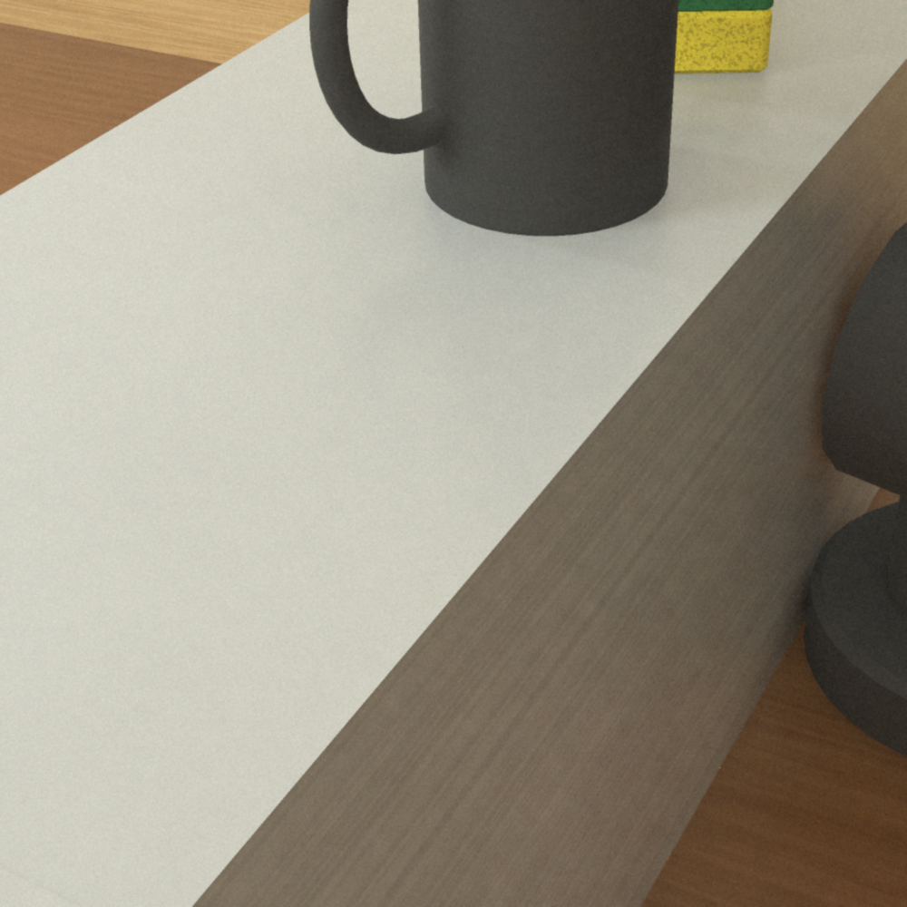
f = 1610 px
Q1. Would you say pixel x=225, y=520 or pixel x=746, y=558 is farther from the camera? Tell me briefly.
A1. When pixel x=225, y=520 and pixel x=746, y=558 are compared by camera distance, the farther is pixel x=746, y=558.

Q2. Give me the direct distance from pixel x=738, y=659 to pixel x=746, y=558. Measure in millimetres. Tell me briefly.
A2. The distance from pixel x=738, y=659 to pixel x=746, y=558 is 50 millimetres.

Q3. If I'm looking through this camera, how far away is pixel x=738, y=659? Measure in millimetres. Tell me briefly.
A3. Pixel x=738, y=659 appears at a camera distance of 577 millimetres.

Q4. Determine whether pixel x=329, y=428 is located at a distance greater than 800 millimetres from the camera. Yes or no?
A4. No.

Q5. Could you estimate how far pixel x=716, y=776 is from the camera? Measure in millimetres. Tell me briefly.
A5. The camera is separated from pixel x=716, y=776 by 595 millimetres.

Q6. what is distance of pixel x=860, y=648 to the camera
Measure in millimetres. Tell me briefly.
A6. Pixel x=860, y=648 is at a depth of 598 millimetres.

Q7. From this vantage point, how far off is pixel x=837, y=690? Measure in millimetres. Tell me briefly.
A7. The camera sees pixel x=837, y=690 at a depth of 613 millimetres.

